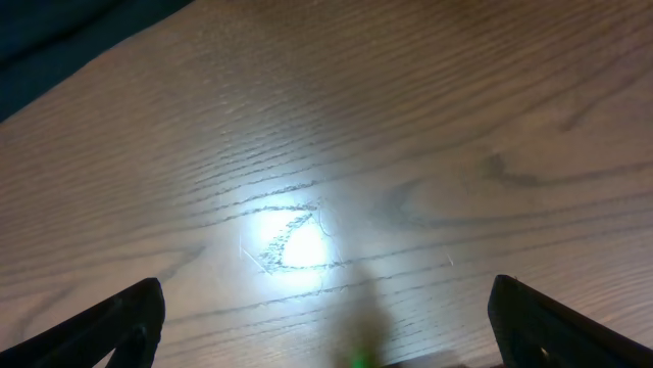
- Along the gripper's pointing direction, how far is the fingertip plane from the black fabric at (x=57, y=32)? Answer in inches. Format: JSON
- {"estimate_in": 5}
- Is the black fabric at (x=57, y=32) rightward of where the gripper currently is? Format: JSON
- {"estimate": false}
